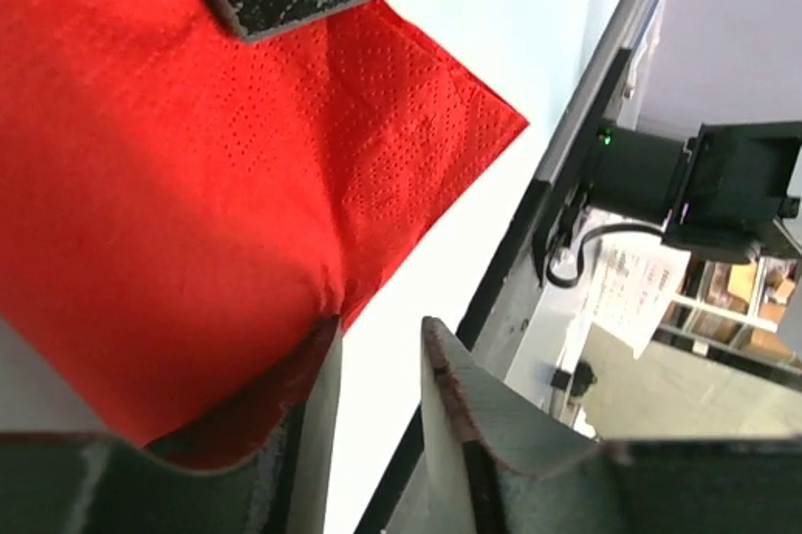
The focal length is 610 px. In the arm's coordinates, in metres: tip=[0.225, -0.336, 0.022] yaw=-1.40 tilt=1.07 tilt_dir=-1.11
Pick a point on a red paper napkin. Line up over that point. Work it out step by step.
Red paper napkin: at (164, 192)
Spot straight below the gripper: (353, 322)
Offset right in the image ≈ -0.042 m
Offset up in the image ≈ 0.056 m
Image right, in the arm's axes = (cos(yaw), sin(yaw)) = (cos(-1.40), sin(-1.40)) = (0.170, -0.985)
Image up, in the arm's axes = (-sin(yaw), cos(yaw)) = (0.985, 0.170)
Move = offset right × image right + offset up × image up = -0.042 × (0.170, -0.985) + 0.056 × (0.985, 0.170) = (0.048, 0.051) m
Goal = tip + move = (0.225, -0.336) + (0.048, 0.051) = (0.273, -0.285) m
Length of the move = √(0.048² + 0.051²) = 0.070 m
Already lined up (within 0.02 m)? 0.070 ≥ 0.02, so no
